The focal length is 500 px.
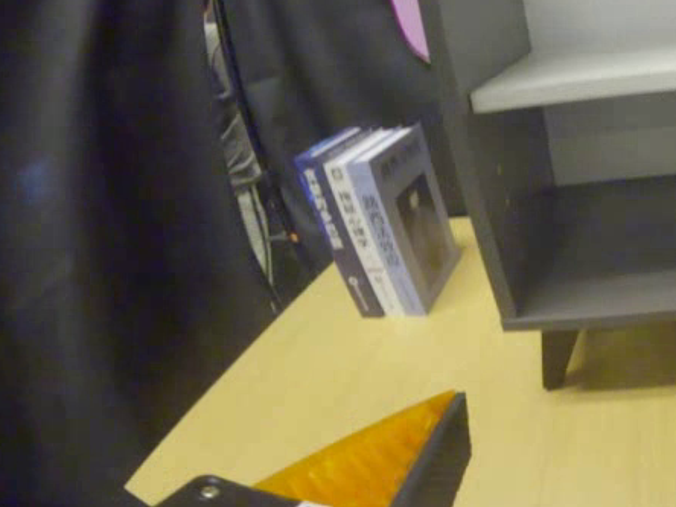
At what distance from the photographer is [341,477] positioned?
0.359ft

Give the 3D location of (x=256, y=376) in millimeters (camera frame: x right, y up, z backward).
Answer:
(-135, -200, -719)

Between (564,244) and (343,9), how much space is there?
0.542m

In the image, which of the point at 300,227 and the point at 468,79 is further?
the point at 300,227

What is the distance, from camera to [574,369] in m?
0.468

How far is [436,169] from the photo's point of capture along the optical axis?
0.781 metres

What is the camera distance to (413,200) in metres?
0.649

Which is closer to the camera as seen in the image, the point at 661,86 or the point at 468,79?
the point at 661,86

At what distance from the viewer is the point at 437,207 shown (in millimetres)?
702

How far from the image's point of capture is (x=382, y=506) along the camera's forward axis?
0.097 meters

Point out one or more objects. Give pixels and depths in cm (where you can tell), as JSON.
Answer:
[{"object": "wooden table", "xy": [623, 431], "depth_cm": 37.0}, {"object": "dark cabinet", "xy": [669, 35]}]

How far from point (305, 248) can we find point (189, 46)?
1.642ft

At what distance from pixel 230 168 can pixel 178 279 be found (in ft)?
0.855

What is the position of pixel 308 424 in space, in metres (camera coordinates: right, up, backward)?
(-0.055, -0.228, -0.579)

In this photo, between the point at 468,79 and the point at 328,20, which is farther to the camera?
the point at 328,20

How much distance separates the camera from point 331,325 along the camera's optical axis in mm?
762

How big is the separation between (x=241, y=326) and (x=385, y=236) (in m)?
0.548

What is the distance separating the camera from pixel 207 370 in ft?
3.373
